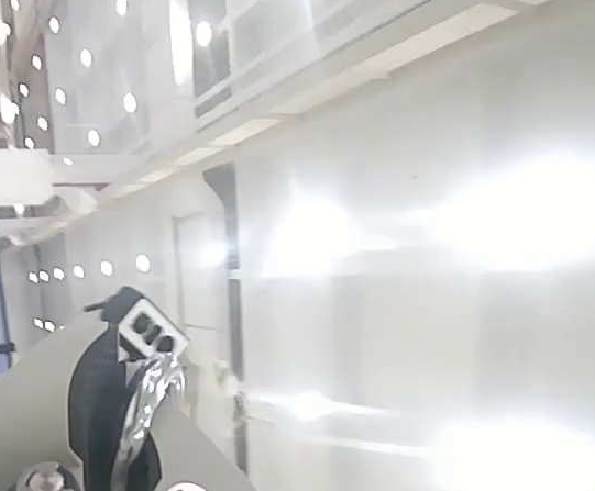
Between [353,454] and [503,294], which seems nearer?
[503,294]

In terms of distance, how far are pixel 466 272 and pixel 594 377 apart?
1.115 m

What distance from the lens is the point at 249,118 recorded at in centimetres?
575.1

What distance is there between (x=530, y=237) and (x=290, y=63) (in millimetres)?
2529

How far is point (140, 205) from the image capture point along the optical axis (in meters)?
7.666

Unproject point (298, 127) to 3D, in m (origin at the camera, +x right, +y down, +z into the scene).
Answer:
(-0.023, -1.157, 5.917)

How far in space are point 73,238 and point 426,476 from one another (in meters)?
5.741

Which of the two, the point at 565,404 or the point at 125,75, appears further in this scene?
the point at 125,75

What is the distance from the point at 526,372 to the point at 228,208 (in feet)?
12.093

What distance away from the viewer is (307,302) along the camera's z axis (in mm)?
5580

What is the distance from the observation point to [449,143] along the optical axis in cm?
475.9

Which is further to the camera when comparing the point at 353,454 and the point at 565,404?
the point at 353,454

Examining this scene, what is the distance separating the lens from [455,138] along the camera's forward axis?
15.446ft

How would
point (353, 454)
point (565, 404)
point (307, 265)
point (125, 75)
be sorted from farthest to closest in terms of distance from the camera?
point (125, 75), point (307, 265), point (353, 454), point (565, 404)

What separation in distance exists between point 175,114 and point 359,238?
258.8 centimetres

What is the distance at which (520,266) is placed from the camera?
14.034 feet

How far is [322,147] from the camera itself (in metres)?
5.671

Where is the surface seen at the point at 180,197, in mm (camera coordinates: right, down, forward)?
(-1508, -671, 7192)

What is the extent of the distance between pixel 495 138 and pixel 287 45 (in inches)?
78.83

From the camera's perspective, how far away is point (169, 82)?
20.911 feet

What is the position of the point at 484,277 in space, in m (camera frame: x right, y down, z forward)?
(1.337, 0.264, 4.436)

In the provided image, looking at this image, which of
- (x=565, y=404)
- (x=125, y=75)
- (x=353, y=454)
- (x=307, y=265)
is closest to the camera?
(x=565, y=404)

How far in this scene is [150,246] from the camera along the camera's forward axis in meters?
7.584
